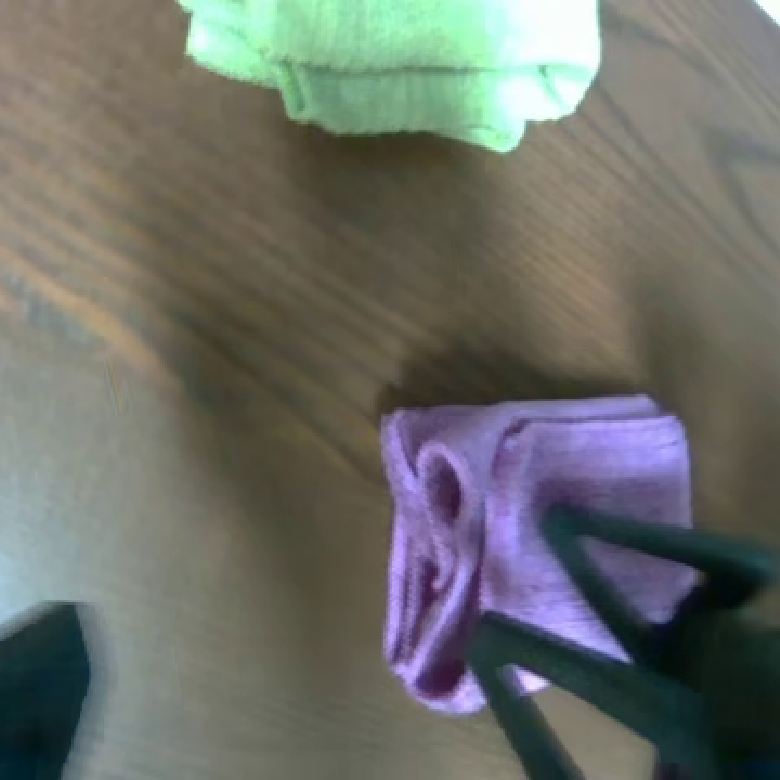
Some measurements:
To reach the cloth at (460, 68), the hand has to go right.
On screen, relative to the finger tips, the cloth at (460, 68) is higher.
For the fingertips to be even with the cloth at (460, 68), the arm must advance 22.9cm.
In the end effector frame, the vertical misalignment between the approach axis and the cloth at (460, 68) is 6.5cm up.
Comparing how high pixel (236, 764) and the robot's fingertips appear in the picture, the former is lower.
